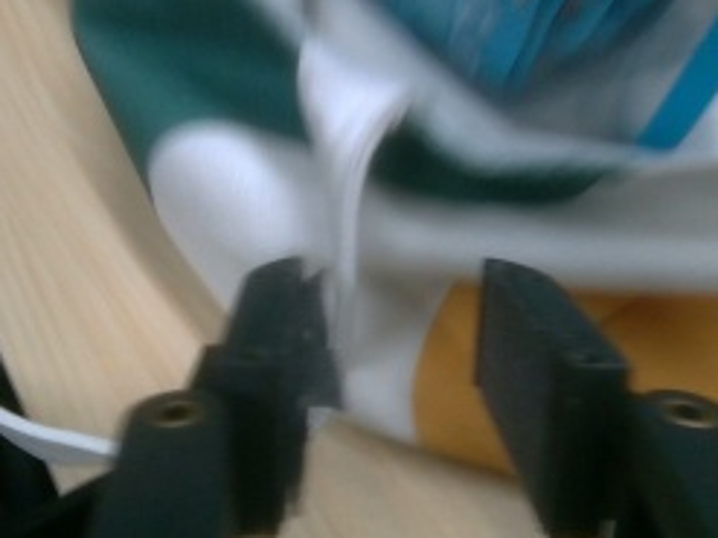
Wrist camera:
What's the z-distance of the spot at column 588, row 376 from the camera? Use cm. 7.1cm
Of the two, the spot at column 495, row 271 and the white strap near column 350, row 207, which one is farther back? the white strap near column 350, row 207
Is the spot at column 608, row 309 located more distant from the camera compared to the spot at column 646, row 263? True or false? true
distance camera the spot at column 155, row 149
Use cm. 17.2cm
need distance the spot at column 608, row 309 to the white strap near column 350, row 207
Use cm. 8.7cm
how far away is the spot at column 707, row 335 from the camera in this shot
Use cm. 17.2cm
